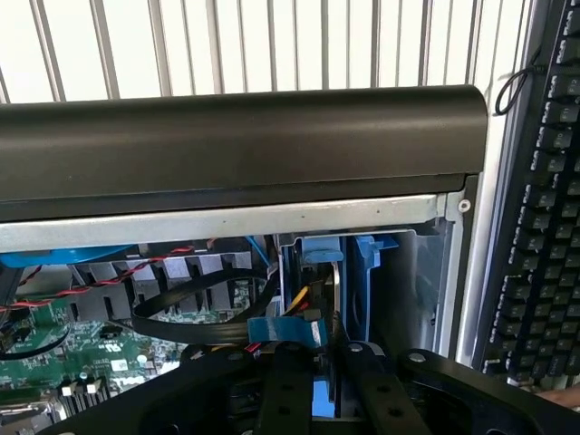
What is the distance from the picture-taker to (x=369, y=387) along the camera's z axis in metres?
0.084

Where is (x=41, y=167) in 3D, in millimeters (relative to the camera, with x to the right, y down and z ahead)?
(-82, -18, 117)

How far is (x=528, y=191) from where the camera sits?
0.977 feet

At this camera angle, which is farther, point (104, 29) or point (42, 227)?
point (104, 29)

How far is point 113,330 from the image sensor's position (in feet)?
1.009

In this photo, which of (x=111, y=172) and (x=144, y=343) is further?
(x=144, y=343)

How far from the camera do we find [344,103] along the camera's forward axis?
12.3cm

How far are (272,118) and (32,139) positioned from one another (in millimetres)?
79

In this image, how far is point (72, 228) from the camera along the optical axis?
125mm

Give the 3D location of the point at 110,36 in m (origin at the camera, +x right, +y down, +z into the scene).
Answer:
(-0.132, -0.136, 0.259)

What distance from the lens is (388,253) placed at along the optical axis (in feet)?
0.674

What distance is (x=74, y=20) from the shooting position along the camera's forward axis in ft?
0.833

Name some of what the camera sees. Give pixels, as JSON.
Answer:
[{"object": "disk", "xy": [329, 318]}, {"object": "black cables", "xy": [181, 313]}]

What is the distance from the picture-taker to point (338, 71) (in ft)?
0.921

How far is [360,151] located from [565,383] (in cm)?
43.5

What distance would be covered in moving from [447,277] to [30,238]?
160 millimetres

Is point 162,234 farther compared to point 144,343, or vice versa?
point 144,343

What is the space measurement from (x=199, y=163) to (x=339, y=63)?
0.202 metres
